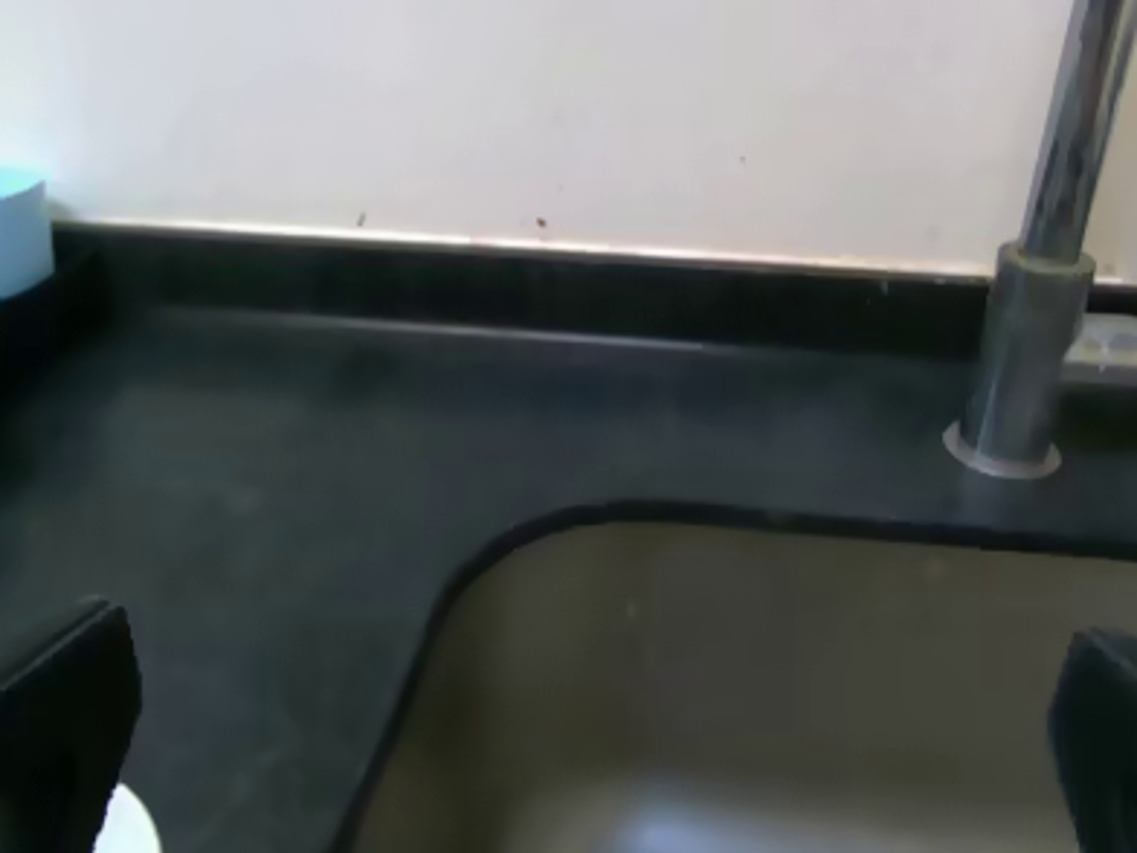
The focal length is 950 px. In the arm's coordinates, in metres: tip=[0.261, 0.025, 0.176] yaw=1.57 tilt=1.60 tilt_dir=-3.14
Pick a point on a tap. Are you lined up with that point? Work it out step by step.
Tap: pixel (1074, 158)
Where the gripper would land, going straight down: below the image
Error right in the image ≈ 0.173 m
Error up in the image ≈ 0.281 m
Image right, in the arm's axes = (cos(yaw), sin(yaw)) = (cos(1.57), sin(1.57)) = (0.001, 1.000)
Image up, in the arm's axes = (-sin(yaw), cos(yaw)) = (-1.000, 0.001)
Move = error right × image right + error up × image up = 0.173 × (0.001, 1.000) + 0.281 × (-1.000, 0.001) = (-0.281, 0.173) m
New position = tip + move = (0.261, 0.025) + (-0.281, 0.173) = (-0.020, 0.198) m
Length of the move = √((-0.281)² + 0.173²) = 0.330 m
Lined up (within 0.02 m)? 0.330 ≥ 0.02, so no
